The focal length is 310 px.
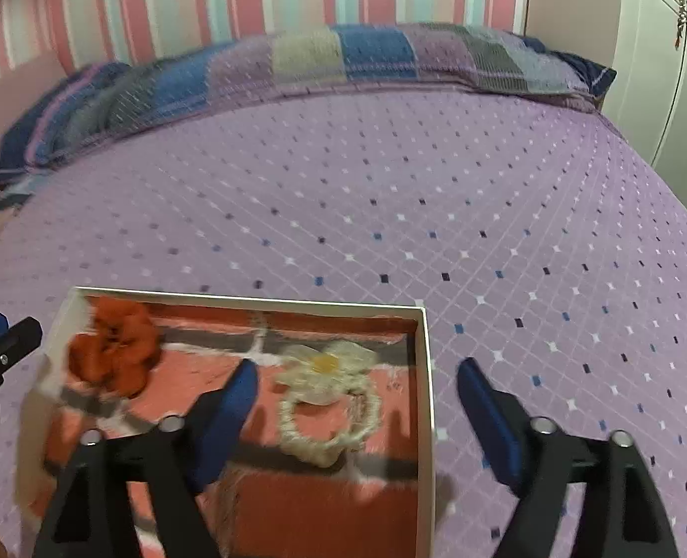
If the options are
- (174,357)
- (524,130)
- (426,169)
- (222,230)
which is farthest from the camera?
(524,130)

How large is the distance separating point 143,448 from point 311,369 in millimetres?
138

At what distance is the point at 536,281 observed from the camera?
0.797ft

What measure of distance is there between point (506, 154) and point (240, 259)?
0.405 metres

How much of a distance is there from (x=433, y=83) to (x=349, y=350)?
2.212ft

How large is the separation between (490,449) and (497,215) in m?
0.285

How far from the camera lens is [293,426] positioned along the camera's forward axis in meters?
0.173

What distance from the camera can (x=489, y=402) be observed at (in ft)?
0.279

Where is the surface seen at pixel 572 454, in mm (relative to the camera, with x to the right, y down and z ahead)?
(60, 46, 54)

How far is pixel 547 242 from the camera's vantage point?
0.899 ft

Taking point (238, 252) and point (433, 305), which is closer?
point (433, 305)

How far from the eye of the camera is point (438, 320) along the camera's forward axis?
9.00 inches

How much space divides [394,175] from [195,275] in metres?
0.253

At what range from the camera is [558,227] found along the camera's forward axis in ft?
0.943

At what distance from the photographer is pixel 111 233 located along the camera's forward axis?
0.334 metres

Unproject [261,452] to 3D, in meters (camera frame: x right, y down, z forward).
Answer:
(-0.054, 0.112, 0.172)

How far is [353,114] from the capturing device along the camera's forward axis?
0.508 metres

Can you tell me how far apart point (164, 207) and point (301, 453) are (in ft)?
1.154

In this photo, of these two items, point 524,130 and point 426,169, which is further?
point 524,130

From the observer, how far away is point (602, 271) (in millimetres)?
243

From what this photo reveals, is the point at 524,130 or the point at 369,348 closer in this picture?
the point at 369,348

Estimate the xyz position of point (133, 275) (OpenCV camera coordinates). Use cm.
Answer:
(-22.8, -0.5, 27.8)

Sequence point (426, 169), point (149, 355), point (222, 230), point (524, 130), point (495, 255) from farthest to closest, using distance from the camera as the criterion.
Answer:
point (524, 130) → point (426, 169) → point (222, 230) → point (495, 255) → point (149, 355)
